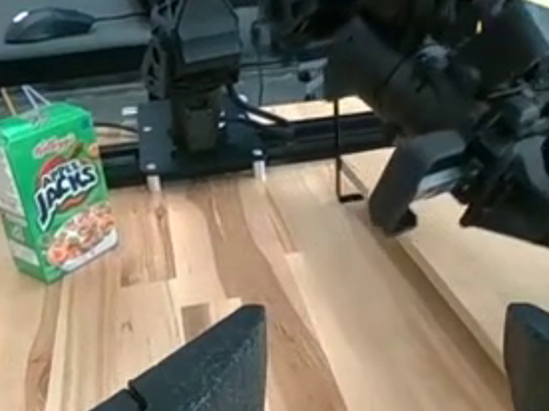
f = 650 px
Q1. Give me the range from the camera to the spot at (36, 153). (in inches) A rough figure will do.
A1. The camera is 19 in from the spot at (36, 153).

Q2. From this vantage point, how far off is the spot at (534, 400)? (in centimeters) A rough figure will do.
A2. Roughly 9 cm from the viewpoint.

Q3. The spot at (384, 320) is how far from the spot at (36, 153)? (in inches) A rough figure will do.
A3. 11 in or so.

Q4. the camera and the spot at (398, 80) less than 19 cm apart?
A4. no

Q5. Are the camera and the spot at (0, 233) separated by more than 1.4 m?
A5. no

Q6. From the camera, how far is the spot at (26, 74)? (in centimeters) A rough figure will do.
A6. It's about 97 cm away.

